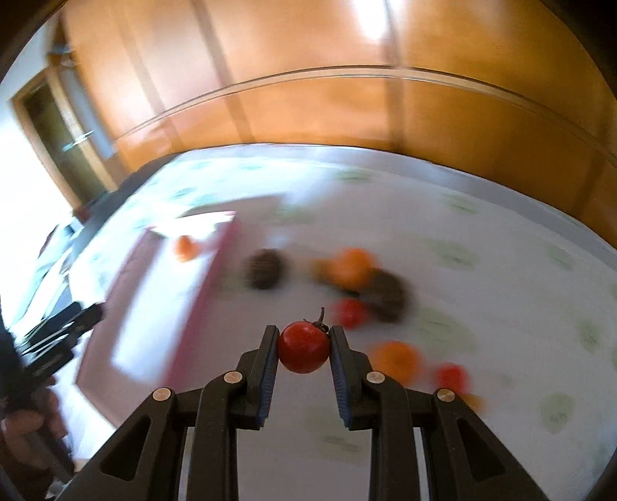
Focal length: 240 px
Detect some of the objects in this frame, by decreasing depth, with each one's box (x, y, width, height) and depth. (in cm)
1. orange fruit: [174, 235, 25, 27], 27.8 cm
2. dark brown round fruit: [247, 249, 38, 41], 23.1 cm
3. orange fruit: [330, 248, 47, 44], 20.5 cm
4. dark brown round fruit: [361, 270, 49, 53], 18.5 cm
5. orange fruit: [369, 341, 53, 45], 14.8 cm
6. orange fruit: [460, 393, 25, 21], 13.6 cm

